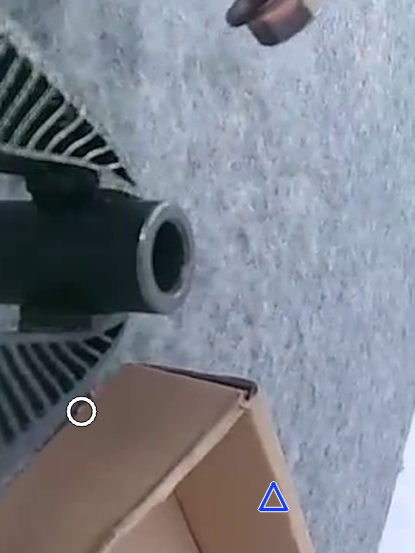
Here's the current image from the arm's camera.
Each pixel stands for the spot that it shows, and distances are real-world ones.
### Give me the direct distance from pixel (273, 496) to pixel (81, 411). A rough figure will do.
5 cm

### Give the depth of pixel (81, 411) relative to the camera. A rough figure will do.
17 cm

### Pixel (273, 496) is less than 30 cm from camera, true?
yes

